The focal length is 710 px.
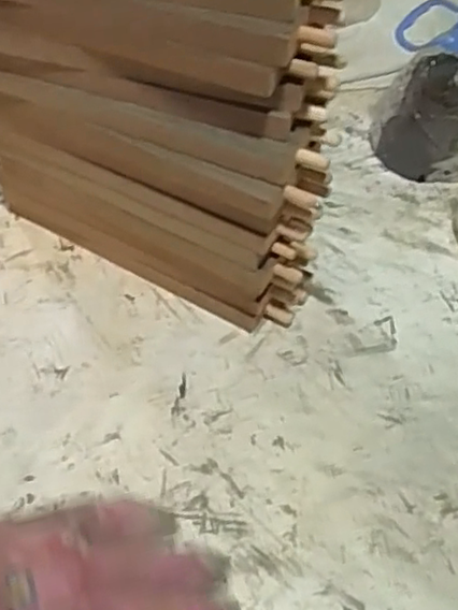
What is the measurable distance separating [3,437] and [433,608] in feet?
0.821

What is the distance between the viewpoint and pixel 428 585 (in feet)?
1.222

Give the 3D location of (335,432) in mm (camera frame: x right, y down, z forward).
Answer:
(63, 74, 420)

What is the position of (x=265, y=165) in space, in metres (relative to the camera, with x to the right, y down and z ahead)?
(0.019, -0.072, 0.363)

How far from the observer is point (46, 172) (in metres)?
0.454

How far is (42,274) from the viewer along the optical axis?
1.593 feet

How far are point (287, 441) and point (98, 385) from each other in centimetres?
12.0

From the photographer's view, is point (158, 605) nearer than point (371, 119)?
Yes

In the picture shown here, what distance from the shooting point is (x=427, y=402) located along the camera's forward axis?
1.429 feet

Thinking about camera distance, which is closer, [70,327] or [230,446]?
[230,446]

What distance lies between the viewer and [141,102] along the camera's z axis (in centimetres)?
37.1

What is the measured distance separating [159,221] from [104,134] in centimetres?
6.1

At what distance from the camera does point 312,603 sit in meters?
0.365

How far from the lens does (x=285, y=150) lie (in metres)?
0.360

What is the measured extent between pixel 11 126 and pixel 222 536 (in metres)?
0.275

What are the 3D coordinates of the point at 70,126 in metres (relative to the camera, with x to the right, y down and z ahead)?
(-0.091, -0.103, 0.401)

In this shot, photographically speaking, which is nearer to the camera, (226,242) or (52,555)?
(52,555)

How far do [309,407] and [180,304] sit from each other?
11.1 cm

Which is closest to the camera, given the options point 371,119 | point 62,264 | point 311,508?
point 311,508

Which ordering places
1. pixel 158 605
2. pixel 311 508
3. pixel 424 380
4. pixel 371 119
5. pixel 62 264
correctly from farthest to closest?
pixel 371 119 → pixel 62 264 → pixel 424 380 → pixel 311 508 → pixel 158 605

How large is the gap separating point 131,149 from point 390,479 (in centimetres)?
23.6

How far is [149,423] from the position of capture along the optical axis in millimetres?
420

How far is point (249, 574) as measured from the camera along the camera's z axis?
372 millimetres
